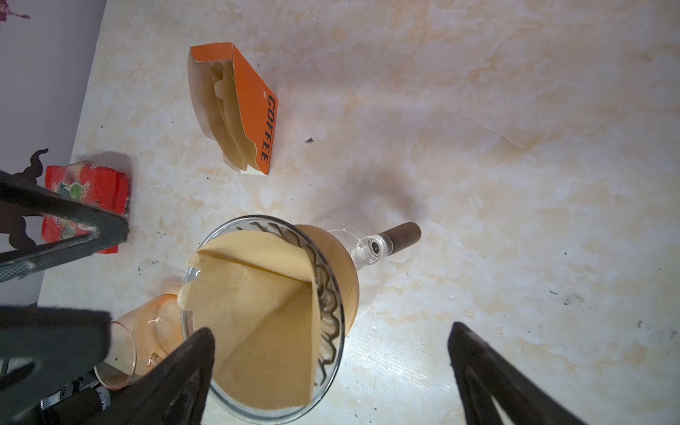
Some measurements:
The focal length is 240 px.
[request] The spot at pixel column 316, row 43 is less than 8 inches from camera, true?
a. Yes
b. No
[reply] b
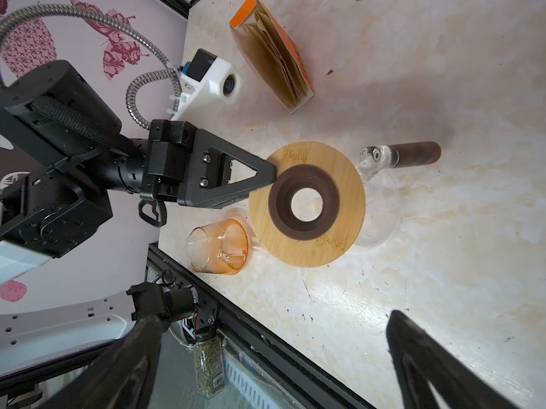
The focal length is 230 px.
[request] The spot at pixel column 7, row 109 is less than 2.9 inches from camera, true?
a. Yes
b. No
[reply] b
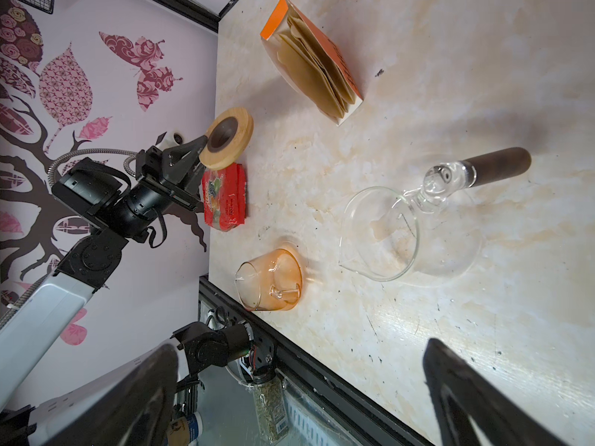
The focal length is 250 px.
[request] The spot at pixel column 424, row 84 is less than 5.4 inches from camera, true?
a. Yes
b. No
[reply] b
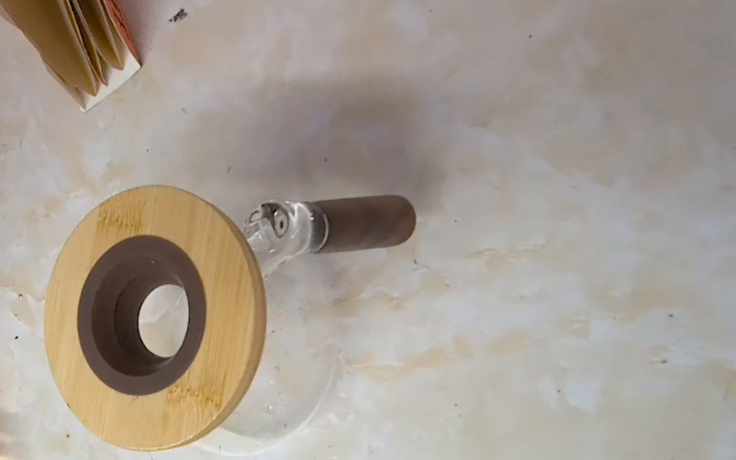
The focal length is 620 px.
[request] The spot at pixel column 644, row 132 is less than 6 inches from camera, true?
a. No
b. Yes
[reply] a
